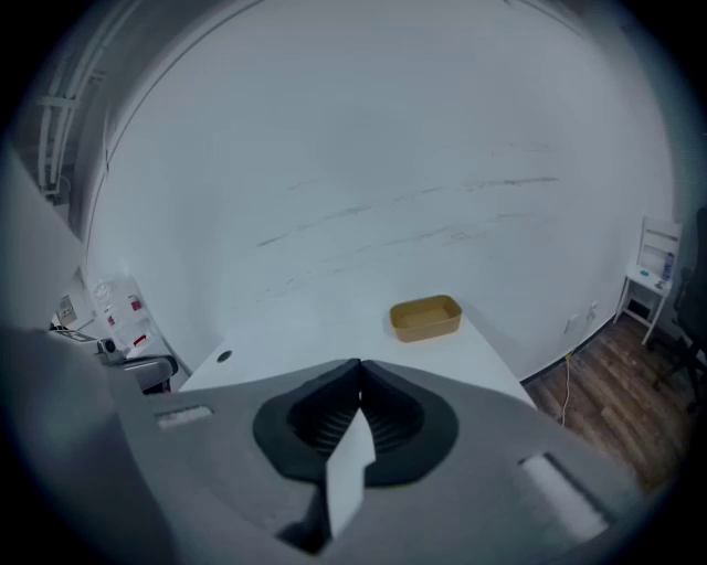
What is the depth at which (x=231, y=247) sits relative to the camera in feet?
1.546

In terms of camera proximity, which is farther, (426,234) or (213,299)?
(213,299)

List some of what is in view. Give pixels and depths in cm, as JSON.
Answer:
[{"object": "mustard-yellow shallow rectangular plastic container", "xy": [425, 316], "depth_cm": 44.2}]

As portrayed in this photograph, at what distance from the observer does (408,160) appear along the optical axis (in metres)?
0.361

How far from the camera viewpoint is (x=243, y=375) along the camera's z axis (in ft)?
1.290

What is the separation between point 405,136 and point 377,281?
40.5cm

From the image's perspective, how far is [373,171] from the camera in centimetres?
37.8

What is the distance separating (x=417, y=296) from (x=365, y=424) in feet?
1.208

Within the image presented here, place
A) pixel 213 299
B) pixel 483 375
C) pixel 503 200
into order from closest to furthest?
pixel 483 375, pixel 503 200, pixel 213 299

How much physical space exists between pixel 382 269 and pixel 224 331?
0.704m

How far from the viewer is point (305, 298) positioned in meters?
0.515

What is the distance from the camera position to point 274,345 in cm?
49.8

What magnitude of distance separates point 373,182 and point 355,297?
0.325 meters

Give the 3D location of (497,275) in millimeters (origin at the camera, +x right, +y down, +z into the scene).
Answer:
(465, -18, 448)

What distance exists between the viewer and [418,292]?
1.589 feet

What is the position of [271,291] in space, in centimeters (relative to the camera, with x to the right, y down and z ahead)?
(-27.6, 3.6, 51.5)

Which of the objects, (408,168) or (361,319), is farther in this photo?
(361,319)

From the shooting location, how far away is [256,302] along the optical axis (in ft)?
1.757
